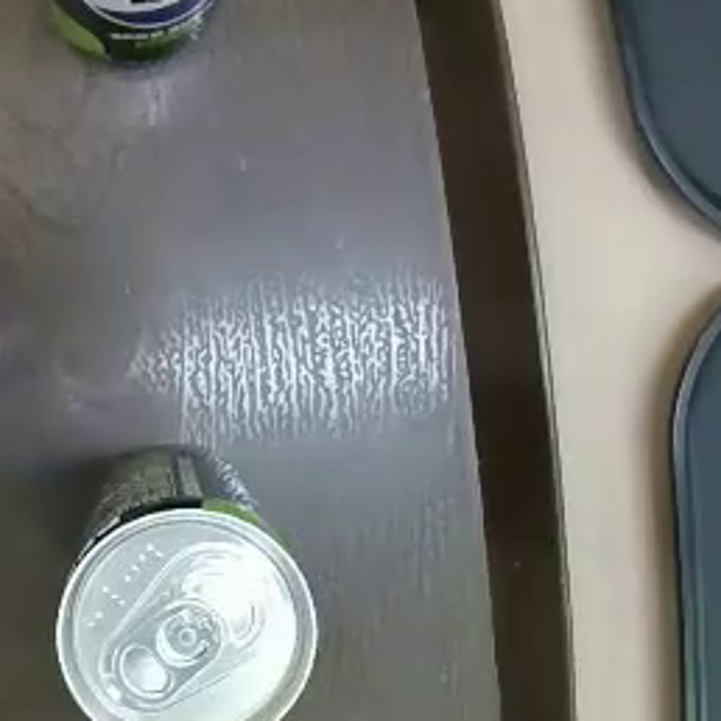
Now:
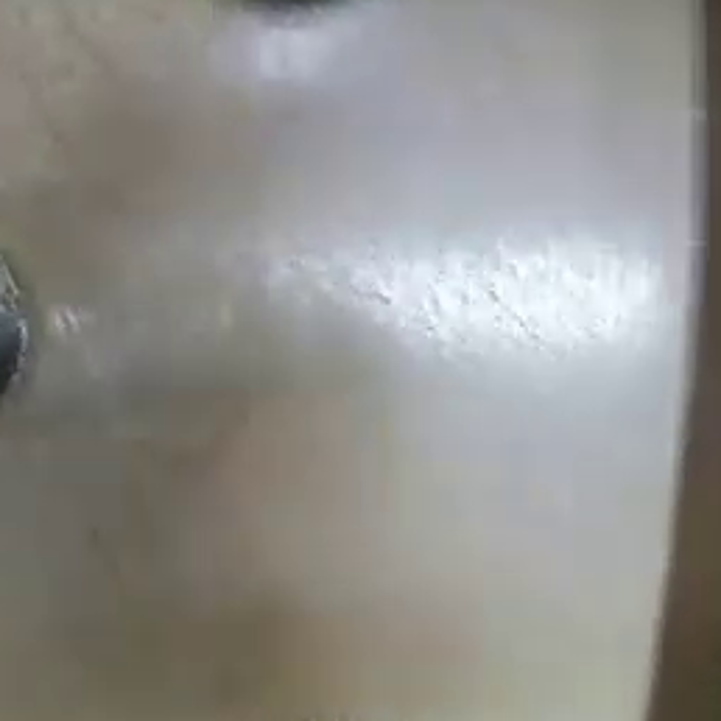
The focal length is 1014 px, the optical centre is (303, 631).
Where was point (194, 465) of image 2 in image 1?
[112, 391]
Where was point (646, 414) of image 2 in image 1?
[432, 310]
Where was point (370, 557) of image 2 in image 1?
[248, 442]
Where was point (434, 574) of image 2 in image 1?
[297, 448]
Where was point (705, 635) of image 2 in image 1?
[510, 465]
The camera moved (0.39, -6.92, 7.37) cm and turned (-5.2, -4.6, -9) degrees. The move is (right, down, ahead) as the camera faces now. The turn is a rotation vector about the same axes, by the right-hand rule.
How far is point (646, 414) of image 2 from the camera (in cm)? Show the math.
Same point in image 1: (432, 310)
Lens distortion: too large to triangulate
Estimated depth: about 21.8 cm
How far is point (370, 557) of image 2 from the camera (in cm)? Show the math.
Same point in image 1: (248, 442)
Lens distortion: small
Without the rotation = (248, 442) rotated by (5.2, 4.6, 9) degrees = (367, 345)
Disparity in y = 345 - 557 = -212 px
Pixels from centre = 345 - 631 = -286 px
Depth = (focal length * move down - pixels from centre * move ahead) / disparity = (1014 * (-6.92) - (-286) * 7.37) / (-212) = (-7016.88 - (-2107.82)) / (-212) = -4909.06 / (-212) = 23.2 cm
